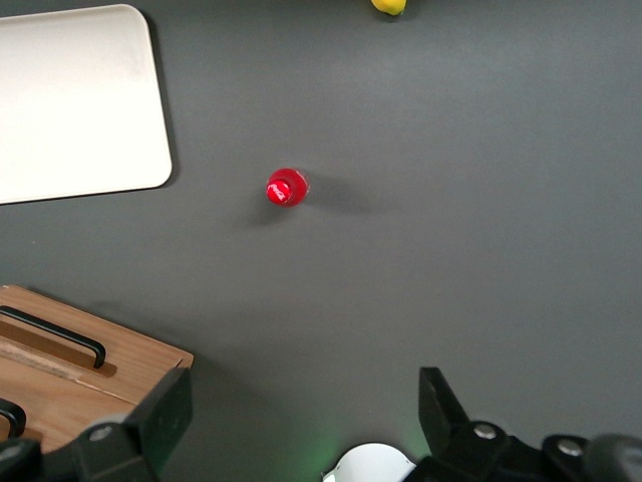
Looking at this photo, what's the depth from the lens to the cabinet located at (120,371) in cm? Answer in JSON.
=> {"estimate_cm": 56.4}
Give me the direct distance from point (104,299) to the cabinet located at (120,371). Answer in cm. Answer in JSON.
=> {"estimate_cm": 15.0}
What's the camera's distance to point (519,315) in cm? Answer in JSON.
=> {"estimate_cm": 65.2}
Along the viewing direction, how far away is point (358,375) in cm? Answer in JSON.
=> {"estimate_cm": 67.3}
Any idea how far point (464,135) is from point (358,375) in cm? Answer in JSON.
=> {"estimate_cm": 43.6}
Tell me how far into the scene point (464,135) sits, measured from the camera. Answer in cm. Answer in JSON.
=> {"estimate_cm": 60.1}
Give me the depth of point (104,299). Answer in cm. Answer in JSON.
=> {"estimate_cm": 65.6}
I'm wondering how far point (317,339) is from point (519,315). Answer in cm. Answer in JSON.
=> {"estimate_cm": 34.5}
